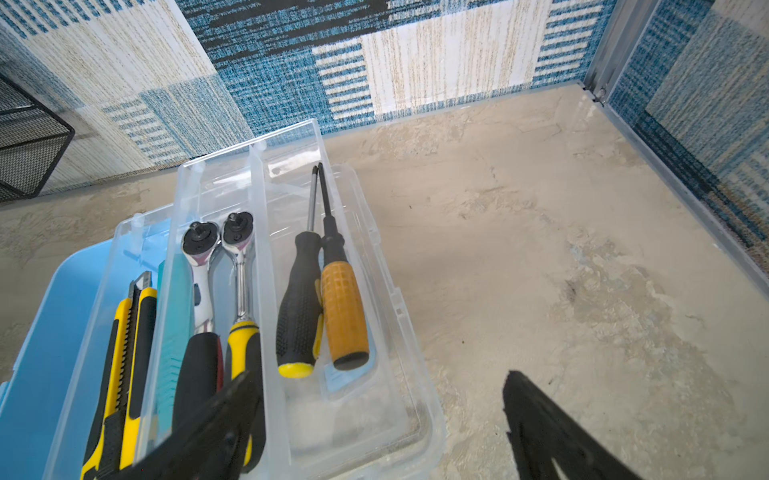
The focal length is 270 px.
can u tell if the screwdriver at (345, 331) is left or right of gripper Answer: left
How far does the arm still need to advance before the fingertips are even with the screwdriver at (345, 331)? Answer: ~41 millimetres
